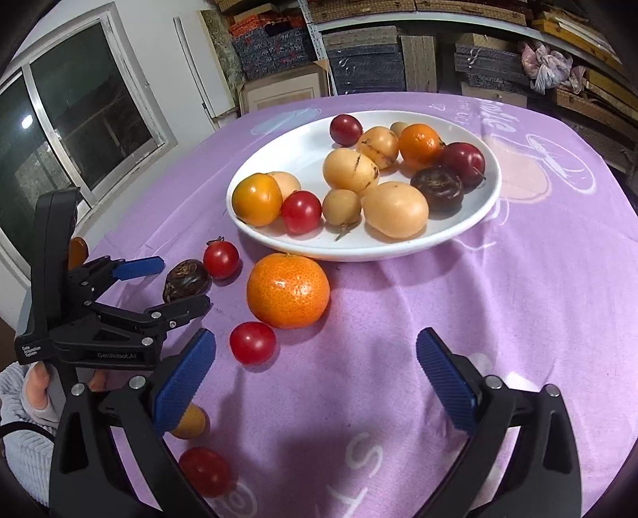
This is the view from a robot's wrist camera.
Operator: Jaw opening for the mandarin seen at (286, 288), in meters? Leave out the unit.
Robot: 0.046
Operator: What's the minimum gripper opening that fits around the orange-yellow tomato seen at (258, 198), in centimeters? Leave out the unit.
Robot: 3.7
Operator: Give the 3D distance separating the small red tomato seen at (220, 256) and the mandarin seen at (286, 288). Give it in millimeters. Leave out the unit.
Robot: 85
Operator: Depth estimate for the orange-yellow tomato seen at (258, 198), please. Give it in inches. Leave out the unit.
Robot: 6.5
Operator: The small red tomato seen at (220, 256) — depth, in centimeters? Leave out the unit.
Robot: 18.1
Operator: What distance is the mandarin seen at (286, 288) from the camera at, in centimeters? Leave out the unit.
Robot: 12.2
